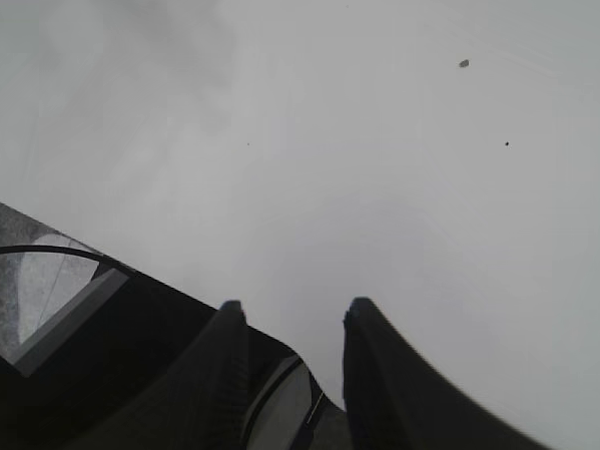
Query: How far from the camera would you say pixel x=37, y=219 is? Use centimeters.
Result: Approximately 38.7 centimeters.
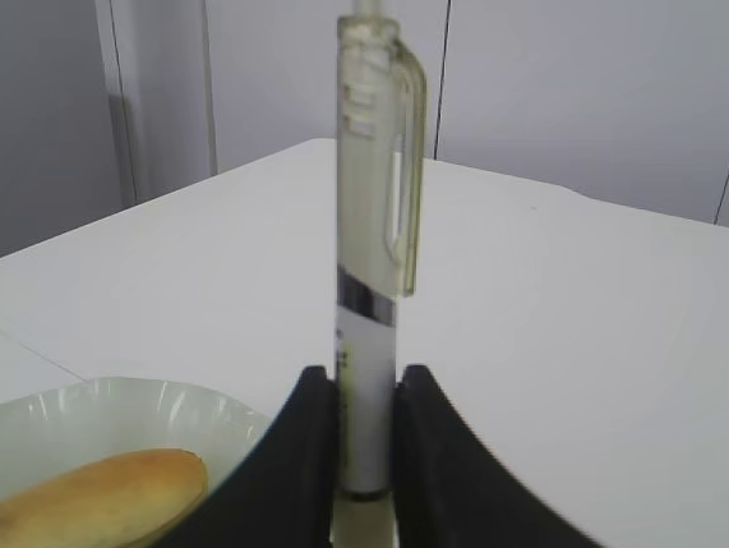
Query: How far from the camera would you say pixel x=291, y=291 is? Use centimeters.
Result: Approximately 59.1 centimeters.
